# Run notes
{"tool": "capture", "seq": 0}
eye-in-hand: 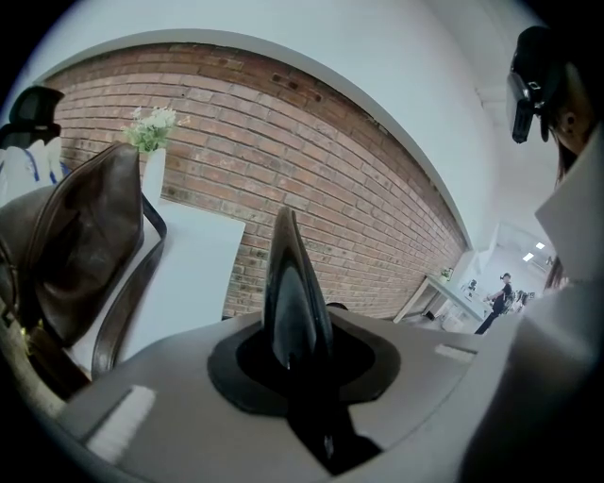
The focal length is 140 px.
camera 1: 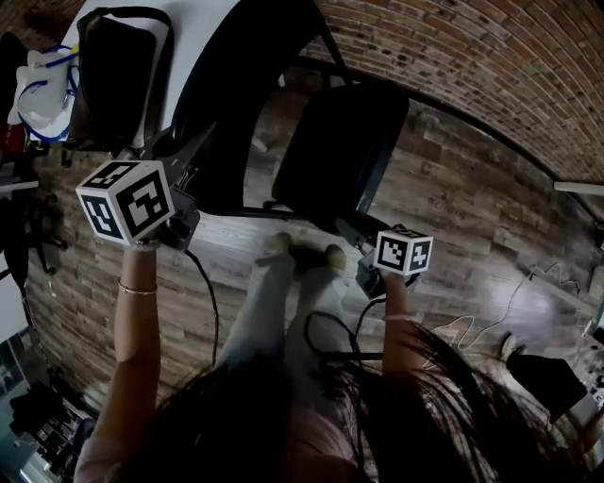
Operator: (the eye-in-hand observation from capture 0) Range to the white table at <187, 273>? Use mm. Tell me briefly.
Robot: The white table at <187, 273> sits about 223 millimetres away.
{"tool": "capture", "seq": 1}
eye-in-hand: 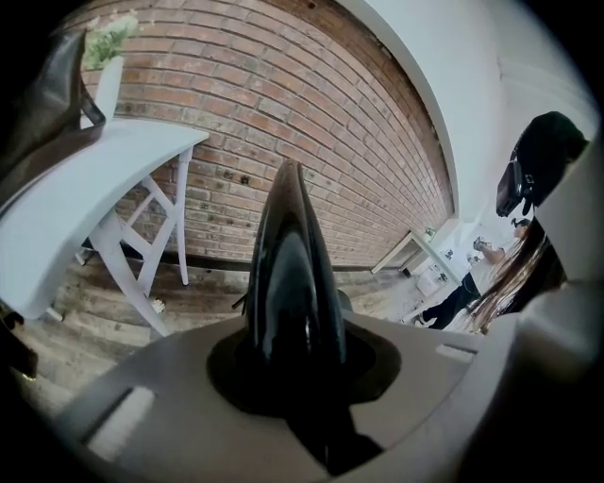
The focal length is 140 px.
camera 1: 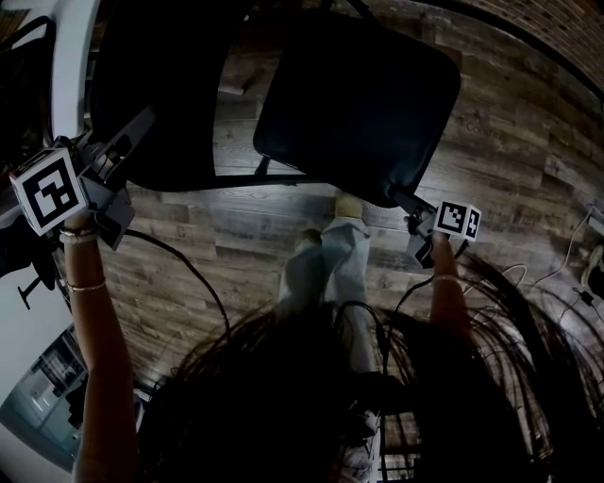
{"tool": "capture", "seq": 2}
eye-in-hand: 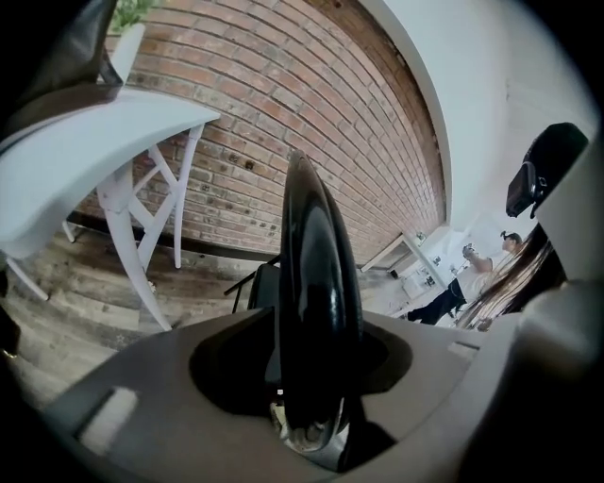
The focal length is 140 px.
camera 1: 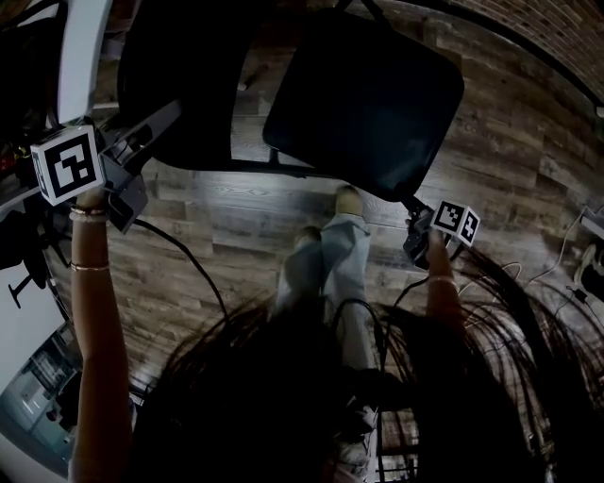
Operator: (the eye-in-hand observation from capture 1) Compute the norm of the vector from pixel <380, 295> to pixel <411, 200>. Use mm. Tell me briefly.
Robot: Roughly 1073 millimetres in a straight line.
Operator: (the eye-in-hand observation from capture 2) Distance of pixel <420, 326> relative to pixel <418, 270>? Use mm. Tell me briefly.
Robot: They're about 3861 millimetres apart.
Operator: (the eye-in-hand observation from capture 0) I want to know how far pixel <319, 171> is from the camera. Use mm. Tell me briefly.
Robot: Roughly 587 millimetres.
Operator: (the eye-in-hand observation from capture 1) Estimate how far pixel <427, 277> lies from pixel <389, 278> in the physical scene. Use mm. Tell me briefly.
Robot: Close to 1510 millimetres.
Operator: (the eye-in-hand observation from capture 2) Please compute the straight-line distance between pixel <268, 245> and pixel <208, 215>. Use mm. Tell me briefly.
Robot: About 426 millimetres apart.
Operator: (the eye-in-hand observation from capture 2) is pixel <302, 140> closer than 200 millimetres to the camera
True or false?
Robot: False
